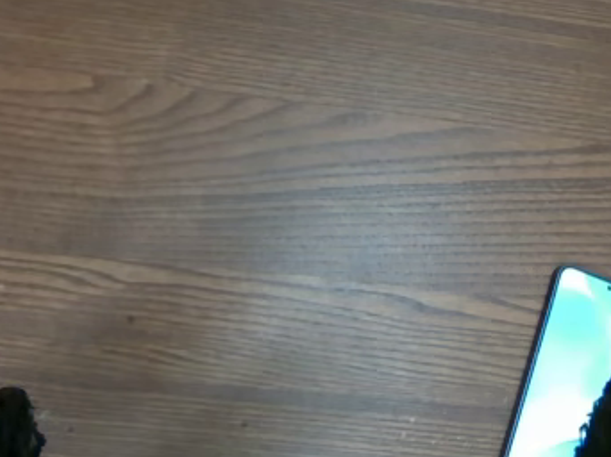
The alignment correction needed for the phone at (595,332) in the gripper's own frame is 18.9 cm to the right and 17.3 cm down.
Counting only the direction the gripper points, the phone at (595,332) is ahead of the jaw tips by 25.0 cm.
